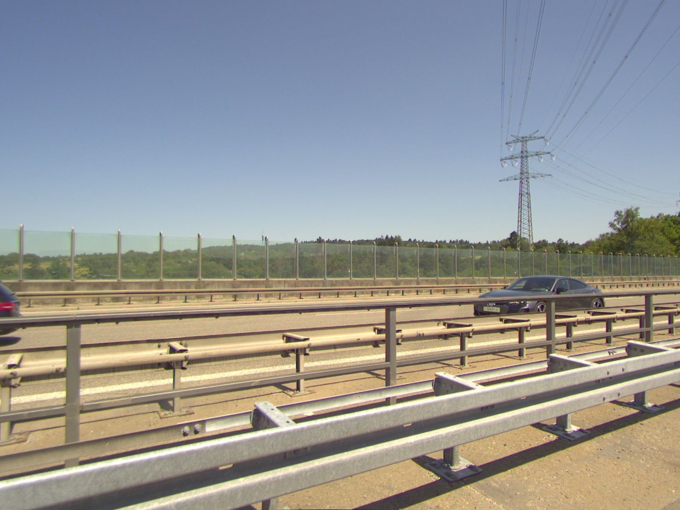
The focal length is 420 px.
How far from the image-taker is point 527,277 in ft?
126

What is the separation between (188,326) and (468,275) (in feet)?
89.7

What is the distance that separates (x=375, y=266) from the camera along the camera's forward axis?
2935 centimetres

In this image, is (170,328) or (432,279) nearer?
(170,328)

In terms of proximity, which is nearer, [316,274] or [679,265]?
[316,274]

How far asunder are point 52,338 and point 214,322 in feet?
13.1

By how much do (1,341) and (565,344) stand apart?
1104 cm

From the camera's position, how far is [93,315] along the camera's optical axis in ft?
30.3

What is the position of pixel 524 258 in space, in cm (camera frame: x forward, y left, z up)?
(3865, -1684, -28)

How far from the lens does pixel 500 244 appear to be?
37.0m

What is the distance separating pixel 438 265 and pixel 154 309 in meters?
25.7

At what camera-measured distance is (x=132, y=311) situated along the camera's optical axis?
31.7 ft

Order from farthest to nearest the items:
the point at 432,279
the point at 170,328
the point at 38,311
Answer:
the point at 432,279, the point at 170,328, the point at 38,311

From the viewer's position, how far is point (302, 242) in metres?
26.0

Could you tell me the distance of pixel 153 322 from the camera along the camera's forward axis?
32.5 ft

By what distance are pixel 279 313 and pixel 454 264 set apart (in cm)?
2200

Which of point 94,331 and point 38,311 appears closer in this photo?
point 38,311

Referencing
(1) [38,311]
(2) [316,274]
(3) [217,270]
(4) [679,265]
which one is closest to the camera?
(1) [38,311]

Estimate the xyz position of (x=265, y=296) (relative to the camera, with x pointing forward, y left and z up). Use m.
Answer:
(23.45, 4.21, -2.27)

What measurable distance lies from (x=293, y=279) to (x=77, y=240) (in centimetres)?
1168

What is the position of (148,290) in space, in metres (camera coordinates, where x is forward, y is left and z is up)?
(9.93, 4.60, -0.82)

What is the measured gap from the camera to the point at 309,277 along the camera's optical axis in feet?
86.9

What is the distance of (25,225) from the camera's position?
61.2 feet
